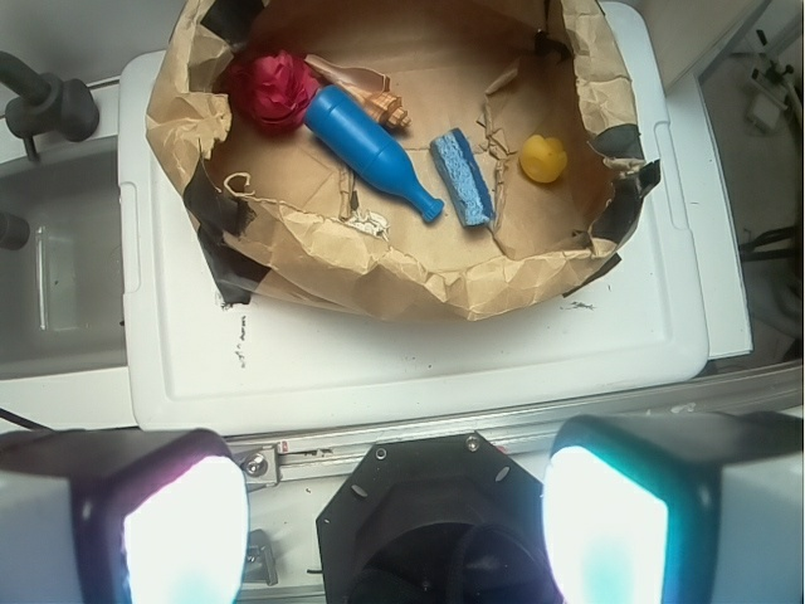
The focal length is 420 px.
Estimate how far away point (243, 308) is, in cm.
28.6
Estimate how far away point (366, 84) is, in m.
0.28
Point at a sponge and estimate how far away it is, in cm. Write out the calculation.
Position in the image: (462, 179)
Opposite edges: (443, 135), (482, 224)
Size in the image = √((482 − 443)² + (224 − 135)²) = 97 px
Real size ≈ 6.7 cm
Depth = focal length × real size ÷ size in the image = 420 × 6.7 ÷ 97 = 29.0 cm
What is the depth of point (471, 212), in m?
0.27
